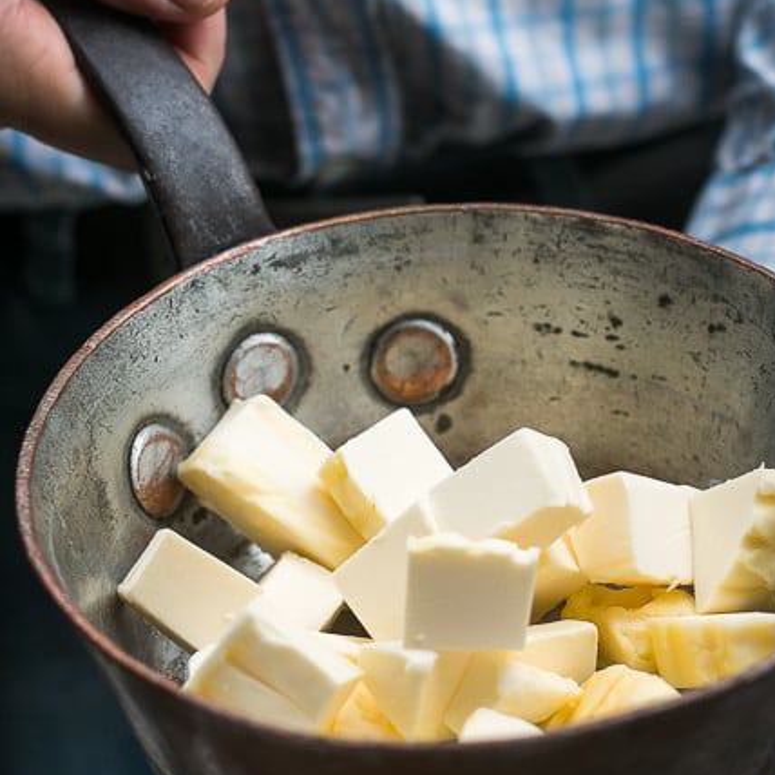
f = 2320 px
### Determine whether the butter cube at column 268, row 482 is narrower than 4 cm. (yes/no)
yes

